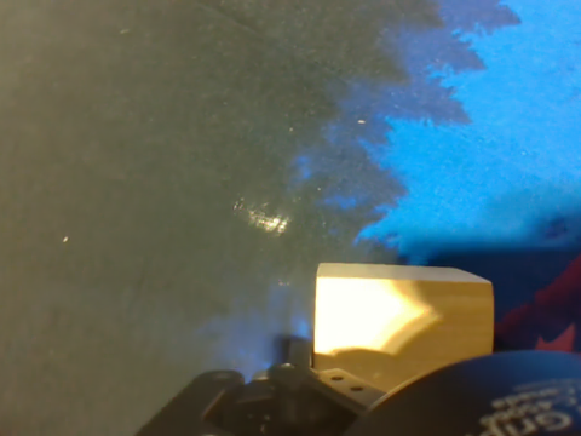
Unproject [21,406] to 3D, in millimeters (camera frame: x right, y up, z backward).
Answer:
(-127, -89, -261)

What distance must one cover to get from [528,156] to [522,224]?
0.098ft

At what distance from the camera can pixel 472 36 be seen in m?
0.243

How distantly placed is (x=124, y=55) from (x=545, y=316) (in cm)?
22.4

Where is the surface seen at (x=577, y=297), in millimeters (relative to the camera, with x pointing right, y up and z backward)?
(126, -35, -238)

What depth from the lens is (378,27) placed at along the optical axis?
24.6 centimetres

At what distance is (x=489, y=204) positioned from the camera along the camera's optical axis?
0.242 meters

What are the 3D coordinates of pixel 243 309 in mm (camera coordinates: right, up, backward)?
(-21, -42, -251)

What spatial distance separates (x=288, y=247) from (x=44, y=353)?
0.411ft

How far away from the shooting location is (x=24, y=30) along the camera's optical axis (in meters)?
0.260

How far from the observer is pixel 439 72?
0.800ft

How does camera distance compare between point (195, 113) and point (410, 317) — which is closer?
point (410, 317)

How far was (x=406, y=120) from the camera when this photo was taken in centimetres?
24.5

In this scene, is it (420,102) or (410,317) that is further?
(420,102)

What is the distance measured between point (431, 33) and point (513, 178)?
74mm

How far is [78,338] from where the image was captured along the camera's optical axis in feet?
0.847

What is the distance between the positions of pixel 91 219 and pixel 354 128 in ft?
0.422

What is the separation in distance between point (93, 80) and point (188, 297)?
0.110 m

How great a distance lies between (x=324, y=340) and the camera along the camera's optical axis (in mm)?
182

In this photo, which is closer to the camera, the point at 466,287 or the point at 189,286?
the point at 466,287

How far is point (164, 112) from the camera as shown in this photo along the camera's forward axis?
25.4 cm
